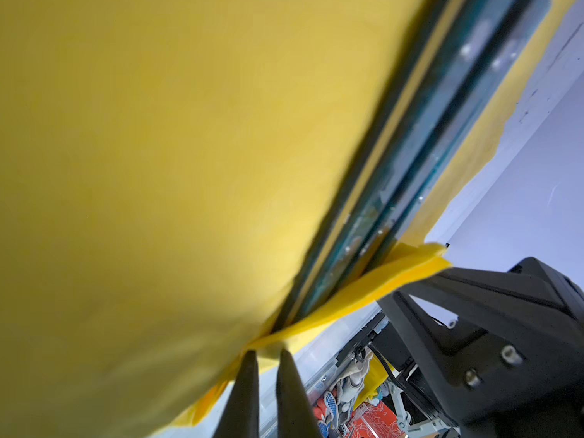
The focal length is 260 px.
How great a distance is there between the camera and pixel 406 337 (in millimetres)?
146

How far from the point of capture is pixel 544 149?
1.615ft

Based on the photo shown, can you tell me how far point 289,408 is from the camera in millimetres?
68

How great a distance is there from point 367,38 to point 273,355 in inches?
3.91

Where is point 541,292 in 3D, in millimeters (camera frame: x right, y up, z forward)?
(115, -32, 132)

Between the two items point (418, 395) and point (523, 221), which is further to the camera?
point (523, 221)

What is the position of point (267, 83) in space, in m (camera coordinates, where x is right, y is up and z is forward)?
(-0.003, 0.016, 0.033)

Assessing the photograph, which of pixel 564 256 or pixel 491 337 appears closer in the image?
pixel 491 337

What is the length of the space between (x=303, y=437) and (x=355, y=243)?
0.046m

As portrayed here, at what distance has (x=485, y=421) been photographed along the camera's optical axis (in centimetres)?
13.0

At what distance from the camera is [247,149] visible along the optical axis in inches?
1.48

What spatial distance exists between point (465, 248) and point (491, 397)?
0.583 metres

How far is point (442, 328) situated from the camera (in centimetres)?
15.2

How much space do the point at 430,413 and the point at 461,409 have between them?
28.0 cm

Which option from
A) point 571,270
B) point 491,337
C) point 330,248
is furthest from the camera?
point 571,270

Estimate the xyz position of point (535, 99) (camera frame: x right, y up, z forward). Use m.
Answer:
(0.205, 0.095, 0.239)

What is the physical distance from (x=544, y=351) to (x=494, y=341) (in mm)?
20

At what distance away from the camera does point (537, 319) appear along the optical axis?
11.7 centimetres

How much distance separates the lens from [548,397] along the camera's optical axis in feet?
0.381

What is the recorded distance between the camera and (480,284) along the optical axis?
0.437 ft

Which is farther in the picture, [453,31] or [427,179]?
[427,179]

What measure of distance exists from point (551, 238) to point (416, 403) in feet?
1.310

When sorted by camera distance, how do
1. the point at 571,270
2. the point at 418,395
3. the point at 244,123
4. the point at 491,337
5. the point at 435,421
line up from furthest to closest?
the point at 571,270, the point at 418,395, the point at 435,421, the point at 491,337, the point at 244,123
